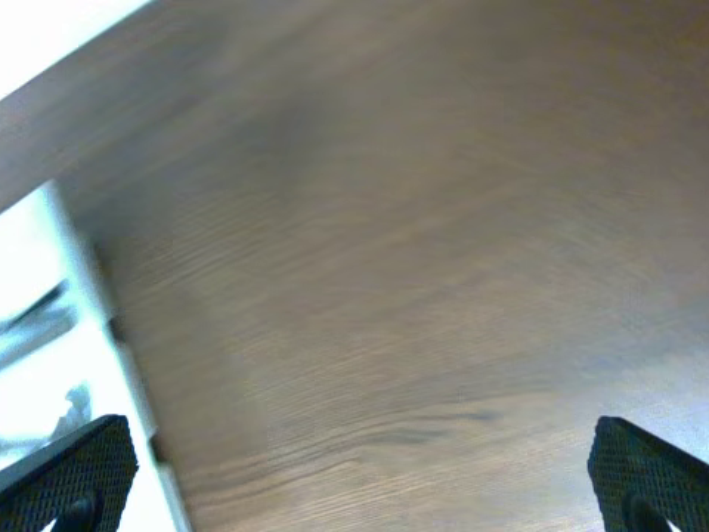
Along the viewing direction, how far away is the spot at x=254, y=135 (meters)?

Approximately 0.379 meters.

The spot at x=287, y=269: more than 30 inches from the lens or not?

No.

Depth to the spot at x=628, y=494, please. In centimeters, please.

Around 8.2 centimeters.

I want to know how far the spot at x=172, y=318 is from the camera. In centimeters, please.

I'd say 38.8 centimeters.

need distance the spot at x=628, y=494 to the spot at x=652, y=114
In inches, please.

Estimated: 11.4 inches.

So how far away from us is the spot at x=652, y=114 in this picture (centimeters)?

The depth is 29.8 centimeters.

